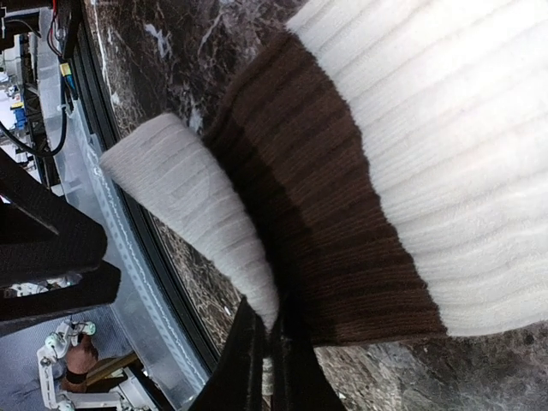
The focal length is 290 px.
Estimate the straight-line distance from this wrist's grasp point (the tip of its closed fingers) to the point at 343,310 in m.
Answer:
0.023

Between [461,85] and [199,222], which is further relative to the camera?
[199,222]

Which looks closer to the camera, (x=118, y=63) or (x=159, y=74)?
(x=159, y=74)

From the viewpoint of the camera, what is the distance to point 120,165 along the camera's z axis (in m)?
0.077

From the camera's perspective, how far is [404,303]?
69 mm

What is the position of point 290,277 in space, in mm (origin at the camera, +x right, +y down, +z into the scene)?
(8, 23, 94)

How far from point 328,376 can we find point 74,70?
1.051 feet

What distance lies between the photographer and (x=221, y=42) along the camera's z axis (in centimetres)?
8.4

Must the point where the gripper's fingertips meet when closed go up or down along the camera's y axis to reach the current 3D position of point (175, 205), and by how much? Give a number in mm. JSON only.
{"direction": "up", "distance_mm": 30}

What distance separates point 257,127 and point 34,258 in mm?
79

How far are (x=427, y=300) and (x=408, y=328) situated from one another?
1.1 cm

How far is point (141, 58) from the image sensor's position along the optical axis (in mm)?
124

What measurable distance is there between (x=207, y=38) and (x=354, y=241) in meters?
0.080

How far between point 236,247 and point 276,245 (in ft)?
0.062

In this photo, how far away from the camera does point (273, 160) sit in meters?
0.085

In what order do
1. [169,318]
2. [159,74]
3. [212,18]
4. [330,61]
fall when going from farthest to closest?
[169,318] > [159,74] > [212,18] > [330,61]

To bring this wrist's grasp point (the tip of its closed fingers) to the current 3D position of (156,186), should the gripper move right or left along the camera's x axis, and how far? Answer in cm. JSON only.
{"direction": "left", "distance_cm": 3.1}

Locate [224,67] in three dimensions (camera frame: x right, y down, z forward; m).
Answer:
(-0.013, -0.045, 0.087)

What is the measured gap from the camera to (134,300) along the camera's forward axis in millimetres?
301

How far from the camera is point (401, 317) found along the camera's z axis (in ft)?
0.232

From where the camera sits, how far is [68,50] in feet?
0.690

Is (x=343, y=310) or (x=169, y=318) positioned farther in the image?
(x=169, y=318)

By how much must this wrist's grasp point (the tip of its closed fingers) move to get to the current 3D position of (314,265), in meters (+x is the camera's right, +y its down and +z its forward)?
(0.014, -0.012, 0.005)

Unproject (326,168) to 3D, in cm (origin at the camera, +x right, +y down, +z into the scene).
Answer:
(1.5, -1.0, 7.3)

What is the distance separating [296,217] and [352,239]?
0.019 metres

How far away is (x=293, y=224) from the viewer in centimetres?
8.7

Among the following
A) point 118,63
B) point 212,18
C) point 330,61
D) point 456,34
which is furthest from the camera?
point 118,63
